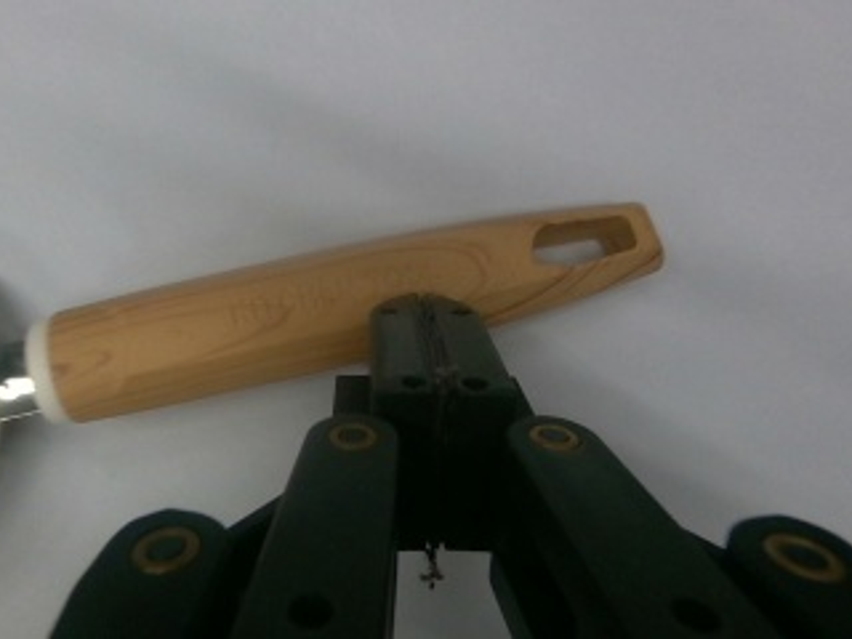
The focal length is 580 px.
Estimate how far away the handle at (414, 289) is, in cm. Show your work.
True span ~ 16.4 cm
Endpoints: (49, 371), (655, 236)
Apparent span = sqrt((655 - 49)**2 + (371 - 236)**2) = 621 px
Depth = focal length * true span / apparent span = 580 * 16.4 / 621 = 15.3 cm
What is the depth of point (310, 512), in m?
0.062
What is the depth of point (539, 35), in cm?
18.3
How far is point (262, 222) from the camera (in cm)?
16.9
